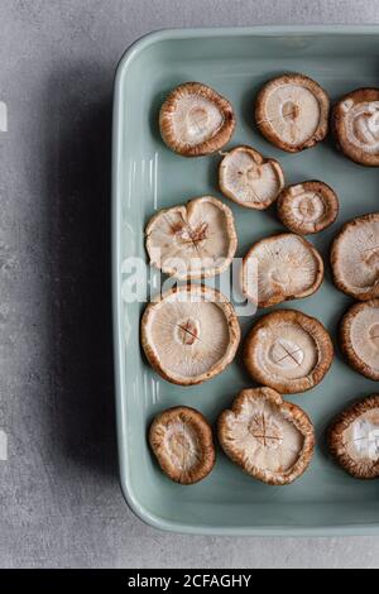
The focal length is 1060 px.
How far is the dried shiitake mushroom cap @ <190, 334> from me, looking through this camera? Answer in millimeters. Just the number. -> 535
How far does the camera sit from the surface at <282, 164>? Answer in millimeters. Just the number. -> 545
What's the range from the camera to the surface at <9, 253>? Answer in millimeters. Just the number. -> 554
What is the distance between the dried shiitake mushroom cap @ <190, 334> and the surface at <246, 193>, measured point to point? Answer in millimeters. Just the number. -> 77
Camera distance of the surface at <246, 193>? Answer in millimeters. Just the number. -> 539
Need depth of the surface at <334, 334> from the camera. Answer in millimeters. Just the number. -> 545
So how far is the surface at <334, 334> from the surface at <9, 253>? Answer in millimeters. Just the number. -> 174
